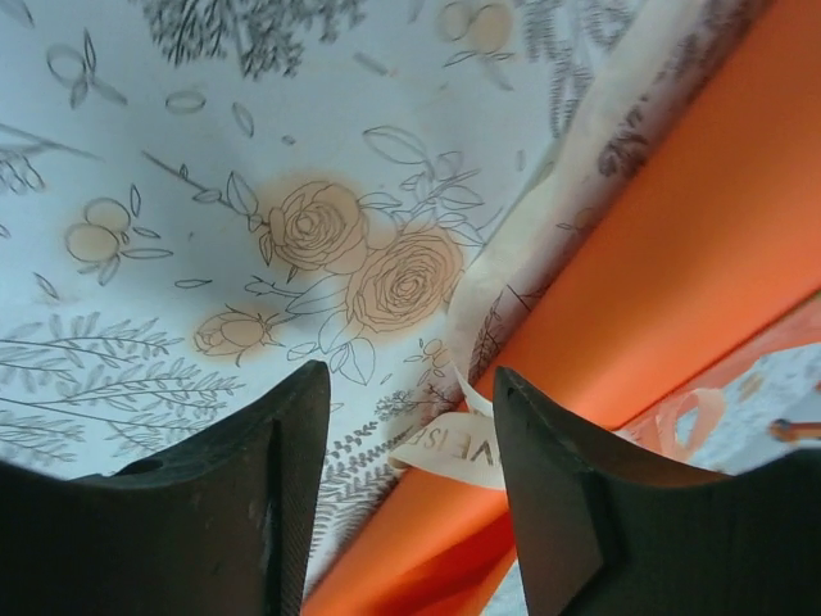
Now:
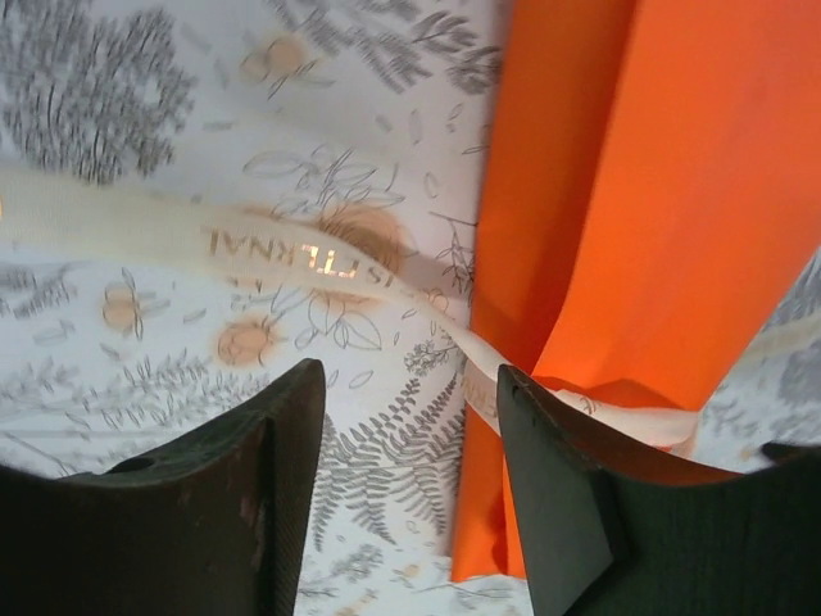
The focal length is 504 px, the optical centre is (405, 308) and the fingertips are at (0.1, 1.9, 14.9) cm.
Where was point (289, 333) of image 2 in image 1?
[289, 339]
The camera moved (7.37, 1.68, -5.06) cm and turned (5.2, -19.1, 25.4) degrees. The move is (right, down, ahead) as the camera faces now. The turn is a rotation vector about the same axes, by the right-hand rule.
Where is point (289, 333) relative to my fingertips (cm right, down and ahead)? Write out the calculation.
Same point in image 1: (289, 339)
Lens distortion: small
Corrected for the turn = (289, 339) rotated by (-5.2, 19.1, -25.4) degrees = (488, 393)
Shift in x = 488 - 289 = 199 px
Pixels from centre = 488 - 405 = 83 px
Depth = (focal length * move right - pixels from centre * move ahead) / shift = (504 * 7.37 - 83 * (-5.06)) / 199 = (3714.48 - (-419.98)) / 199 = 4134.46 / 199 = 20.8 cm
Right of the camera = (x - centre x) * depth / focal length = (289 - 405) * 20.8 / 504 = -4.8 cm
Down from the camera = (y - centre y) * depth / focal length = (333 - 308) * 20.8 / 504 = 1.0 cm
Offset = (right, down, depth) - fingertips = (-4.8, 1.0, 20.8) - (0.1, 1.9, 14.9) = (-4.9, -0.9, 5.9) cm
Between the fingers? no
